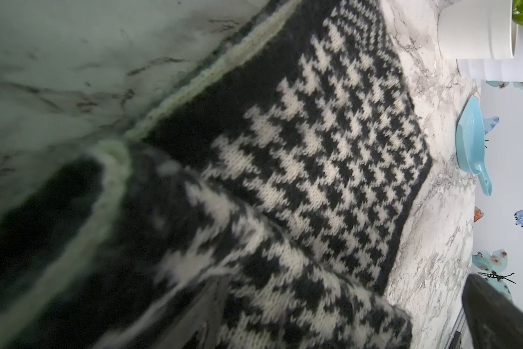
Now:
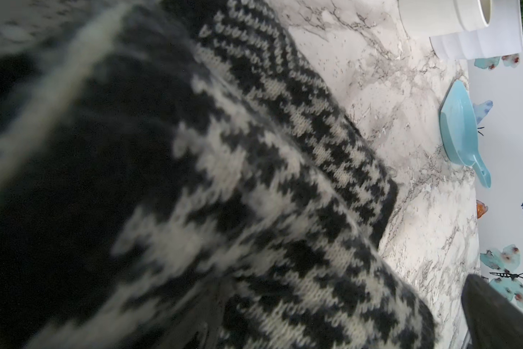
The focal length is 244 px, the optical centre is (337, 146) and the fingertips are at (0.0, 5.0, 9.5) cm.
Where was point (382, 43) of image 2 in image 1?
[424, 62]
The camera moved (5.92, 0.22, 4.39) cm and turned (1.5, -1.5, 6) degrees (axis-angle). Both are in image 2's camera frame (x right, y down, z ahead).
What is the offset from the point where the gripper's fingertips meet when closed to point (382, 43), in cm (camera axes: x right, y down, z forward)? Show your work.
In image 1: (424, 62)
Lens distortion: small
Corrected for the turn = (424, 62) rotated by (-1.5, 1.5, -6) degrees = (421, 59)
Disparity in x = 421 - 382 = 39 px
Pixels from centre = 421 - 337 = 84 px
Depth = (focal length * move right - pixels from centre * move ahead) / disparity = (244 * 5.92 - 84 * 4.39) / 39 = (1444.48 - 368.76) / 39 = 1075.72 / 39 = 27.6 cm
Right of the camera: about 5.1 cm
Down from the camera: about -11.0 cm
Offset = (right, down, depth) - fingertips = (5.1, -11.0, 27.6) - (0.0, 5.0, 9.5) = (5.1, -16.0, 18.1) cm
If I closed now, would that point be between the fingertips? no
